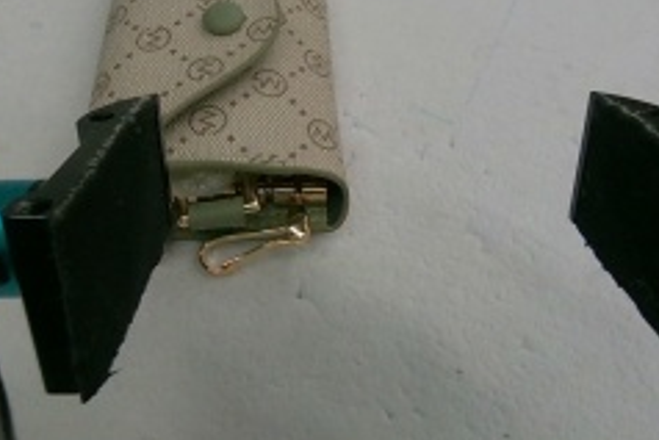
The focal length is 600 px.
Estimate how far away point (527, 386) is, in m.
0.133
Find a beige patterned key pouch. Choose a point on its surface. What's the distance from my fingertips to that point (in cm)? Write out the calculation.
Where the fingertips would meet: pixel (370, 200), depth: about 11.2 cm
Beige patterned key pouch: pixel (214, 37), depth: about 14.5 cm
Forward = object depth - fingertip depth = 14.5 - 11.2 = 3.3 cm
Right of the fingertips: about -3.5 cm
Down from the fingertips: about -3.7 cm
Distance = sqrt(forward^2 + right^2 + down^2) = sqrt(3.3^2 + (-3.5)^2 + (-3.7)^2) = 6.1 cm
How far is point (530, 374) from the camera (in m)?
0.135
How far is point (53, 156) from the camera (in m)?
0.153
